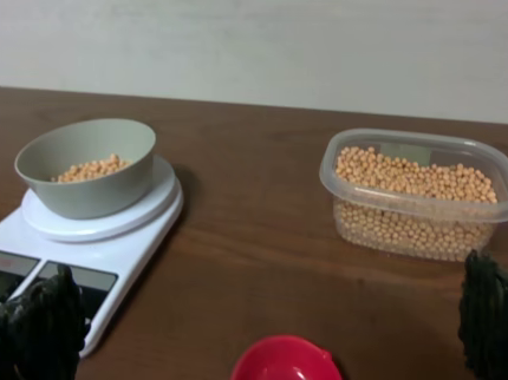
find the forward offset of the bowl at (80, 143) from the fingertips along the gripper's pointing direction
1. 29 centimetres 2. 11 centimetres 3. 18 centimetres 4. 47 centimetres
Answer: 1.
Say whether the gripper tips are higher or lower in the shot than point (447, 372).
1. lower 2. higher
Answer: 2.
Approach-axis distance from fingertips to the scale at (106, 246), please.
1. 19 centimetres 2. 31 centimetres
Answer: 1.
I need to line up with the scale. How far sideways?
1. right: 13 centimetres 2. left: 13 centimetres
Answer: 2.
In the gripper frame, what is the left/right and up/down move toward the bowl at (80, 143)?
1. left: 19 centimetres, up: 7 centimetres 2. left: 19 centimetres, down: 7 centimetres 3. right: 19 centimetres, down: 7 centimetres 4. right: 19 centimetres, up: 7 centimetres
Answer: 2.
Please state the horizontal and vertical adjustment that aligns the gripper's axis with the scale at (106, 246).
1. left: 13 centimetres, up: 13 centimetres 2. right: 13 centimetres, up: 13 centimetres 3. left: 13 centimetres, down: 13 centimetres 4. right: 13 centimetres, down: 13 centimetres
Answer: 3.
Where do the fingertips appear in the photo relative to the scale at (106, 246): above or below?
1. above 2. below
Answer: 2.
